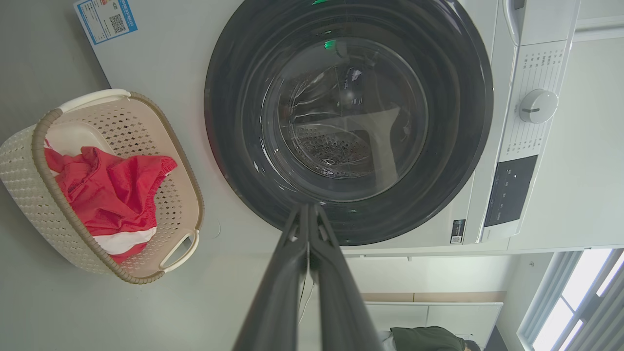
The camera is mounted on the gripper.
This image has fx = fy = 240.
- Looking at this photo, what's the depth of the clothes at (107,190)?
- 34.2 cm.
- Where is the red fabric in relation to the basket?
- Inside the basket
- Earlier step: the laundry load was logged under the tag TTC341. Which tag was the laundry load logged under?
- The laundry load was logged under the tag TTC341.
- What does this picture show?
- A sideways view of a front-loading washing machine and a basket of clothing, with a dark gripper reaching in from the edge.
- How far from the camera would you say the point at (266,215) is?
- 45.2 cm.
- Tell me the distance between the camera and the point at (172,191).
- 47.6 cm.
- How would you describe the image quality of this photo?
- Hazy and slightly soft
